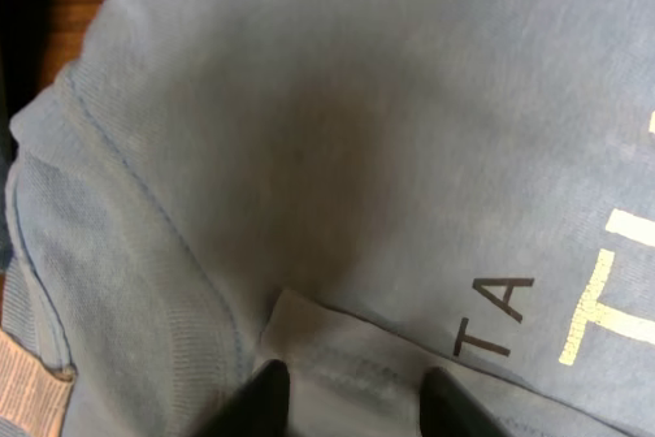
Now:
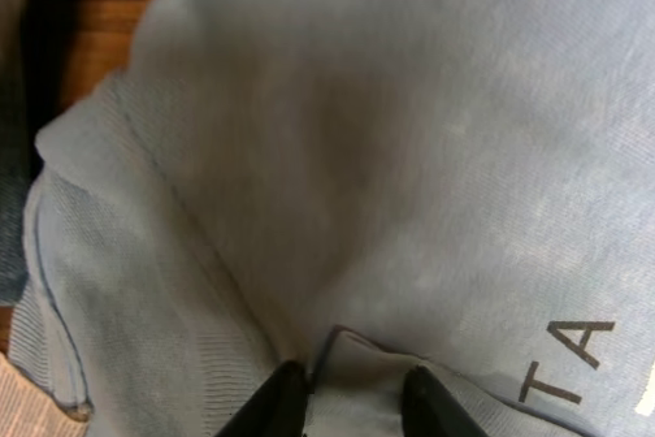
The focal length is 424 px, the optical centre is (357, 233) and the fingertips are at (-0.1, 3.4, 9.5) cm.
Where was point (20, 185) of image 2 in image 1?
[1, 165]
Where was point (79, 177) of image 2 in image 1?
[48, 155]
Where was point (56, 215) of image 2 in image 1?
[31, 190]
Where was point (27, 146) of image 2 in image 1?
[6, 130]
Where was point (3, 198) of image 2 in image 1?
out of view
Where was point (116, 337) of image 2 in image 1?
[91, 301]
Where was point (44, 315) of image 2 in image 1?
[27, 282]
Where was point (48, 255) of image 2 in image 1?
[27, 226]
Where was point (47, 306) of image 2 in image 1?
[29, 273]
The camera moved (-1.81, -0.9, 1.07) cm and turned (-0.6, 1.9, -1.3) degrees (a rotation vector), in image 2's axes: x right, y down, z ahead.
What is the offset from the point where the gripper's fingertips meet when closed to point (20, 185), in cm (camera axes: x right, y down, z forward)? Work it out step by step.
In image 1: (1, 165)
Lens distortion: small
With the camera's turn undone = (1, 165) rotated by (0.6, -1.9, 1.3) degrees = (-23, 150)
Parallax in x = -23 − 20 = -43 px
Pixels from centre = -23 − 357 = -380 px
Depth = (focal length × move right − pixels from centre × move ahead) ÷ parallax = (424 × (-1.81) − (-380) × 1.07) ÷ (-43) = (-767.44 − (-406.6)) ÷ (-43) = -360.84 ÷ (-43) = 8.4 cm
Right of the camera ≈ -6.8 cm
Down from the camera ≈ -1.0 cm
From the fingertips = (right, down, depth) − fingertips = (-6.8, -1.0, 8.4) − (-0.1, 3.4, 9.5) = (-6.7, -4.4, -1.1) cm
If I closed now, would that point be between the fingertips? no
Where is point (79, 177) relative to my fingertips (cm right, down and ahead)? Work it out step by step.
In image 1: (48, 155)
Lens distortion: small
With the camera's turn undone = (48, 155) rotated by (0.6, -1.9, 1.3) degrees = (27, 141)
Parallax in x = 27 − 79 = -52 px
Pixels from centre = 27 − 357 = -330 px
Depth = (focal length × move right − pixels from centre × move ahead) ÷ parallax = (424 × (-1.81) − (-330) × 1.07) ÷ (-52) = (-767.44 − (-353.1)) ÷ (-52) = -414.34 ÷ (-52) = 8.0 cm
Right of the camera = (x − centre x) × depth ÷ focal length = (79 − 357) × 8.0 ÷ 424 = -5.2 cm
Down from the camera = (y − centre y) × depth ÷ focal length = (177 − 233) × 8.0 ÷ 424 = -1.1 cm
From the fingertips = (right, down, depth) − fingertips = (-5.2, -1.1, 8.0) − (-0.1, 3.4, 9.5) = (-5.1, -4.5, -1.5) cm
If I closed now, would that point be between the fingertips? no
